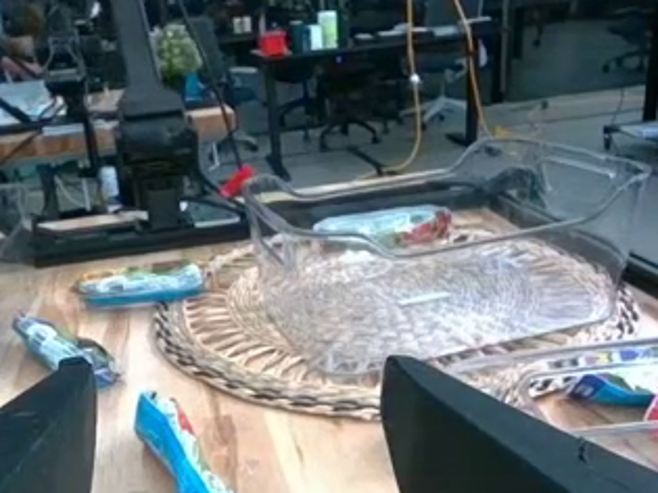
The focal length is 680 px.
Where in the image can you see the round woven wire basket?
(207, 339)

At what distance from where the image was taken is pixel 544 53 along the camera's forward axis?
5.595m

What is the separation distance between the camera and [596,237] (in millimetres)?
548

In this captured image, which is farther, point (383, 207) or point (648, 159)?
point (648, 159)

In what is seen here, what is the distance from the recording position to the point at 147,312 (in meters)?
0.586

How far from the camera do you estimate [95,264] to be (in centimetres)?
71.2

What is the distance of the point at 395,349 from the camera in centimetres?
49.0

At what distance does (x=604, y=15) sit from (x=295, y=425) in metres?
5.769

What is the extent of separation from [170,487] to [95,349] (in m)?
0.152

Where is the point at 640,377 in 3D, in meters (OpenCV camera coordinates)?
(0.174, 0.076, 0.429)

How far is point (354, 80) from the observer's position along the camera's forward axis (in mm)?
5118

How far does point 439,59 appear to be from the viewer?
5367mm

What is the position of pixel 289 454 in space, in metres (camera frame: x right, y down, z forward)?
(-0.024, 0.119, 0.392)

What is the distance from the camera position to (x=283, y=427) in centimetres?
41.9

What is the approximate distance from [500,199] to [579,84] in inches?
208.75

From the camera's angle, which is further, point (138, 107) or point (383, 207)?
point (383, 207)

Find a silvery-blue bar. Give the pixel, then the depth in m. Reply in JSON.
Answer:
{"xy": [189, 475], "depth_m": 0.329}

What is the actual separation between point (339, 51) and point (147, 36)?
4.285 metres

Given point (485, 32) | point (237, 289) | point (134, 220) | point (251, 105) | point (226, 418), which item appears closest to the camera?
point (226, 418)
